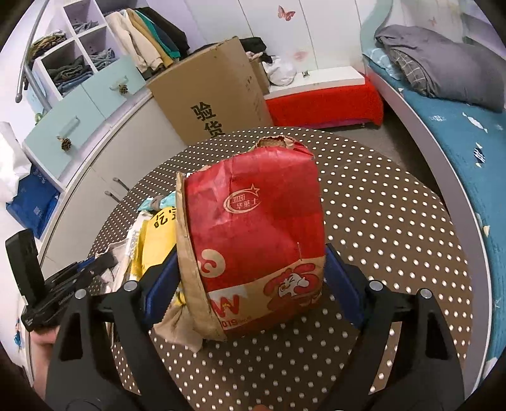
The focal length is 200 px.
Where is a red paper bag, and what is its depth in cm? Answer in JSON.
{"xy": [253, 210], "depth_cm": 9.0}
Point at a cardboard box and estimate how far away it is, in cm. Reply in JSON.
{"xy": [261, 74], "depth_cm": 106.6}
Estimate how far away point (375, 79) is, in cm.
97.1
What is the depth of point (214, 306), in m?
0.09
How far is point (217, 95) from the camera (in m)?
0.81
